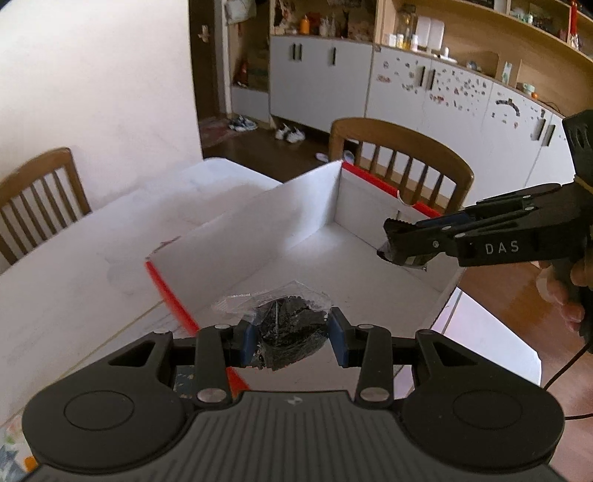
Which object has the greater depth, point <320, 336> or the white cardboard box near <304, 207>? the white cardboard box near <304, 207>
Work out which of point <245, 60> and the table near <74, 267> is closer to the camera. the table near <74, 267>
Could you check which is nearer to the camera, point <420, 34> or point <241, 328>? point <241, 328>
